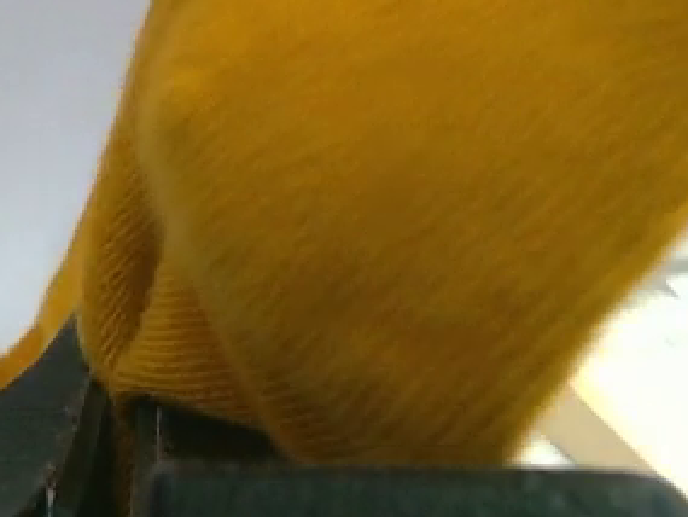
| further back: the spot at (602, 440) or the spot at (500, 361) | the spot at (602, 440) |
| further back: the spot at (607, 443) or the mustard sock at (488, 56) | the spot at (607, 443) |
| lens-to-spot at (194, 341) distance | 3.6 in |
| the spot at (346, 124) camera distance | 3.1 in |
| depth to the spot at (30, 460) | 3.1 in |
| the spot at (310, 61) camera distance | 3.1 in |
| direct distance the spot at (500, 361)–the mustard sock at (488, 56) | 0.9 in |
